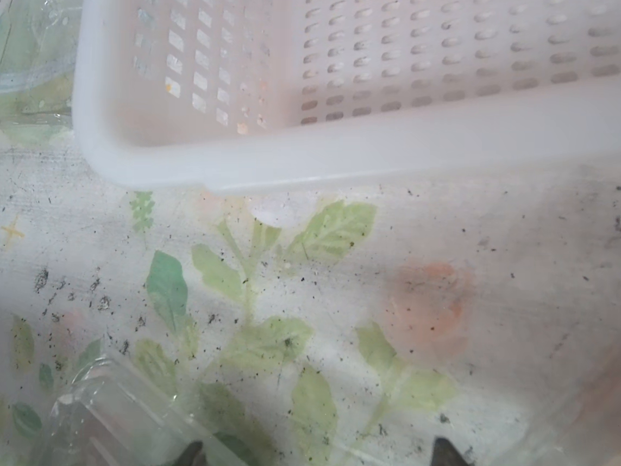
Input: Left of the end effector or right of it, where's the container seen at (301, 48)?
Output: left
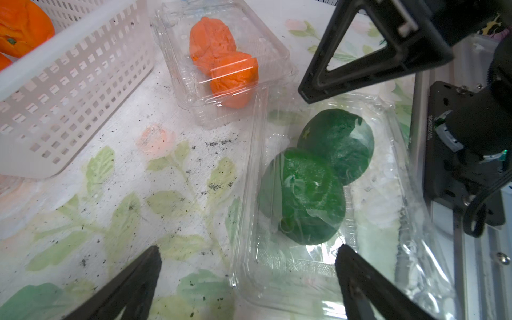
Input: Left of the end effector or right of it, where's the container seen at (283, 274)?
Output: right
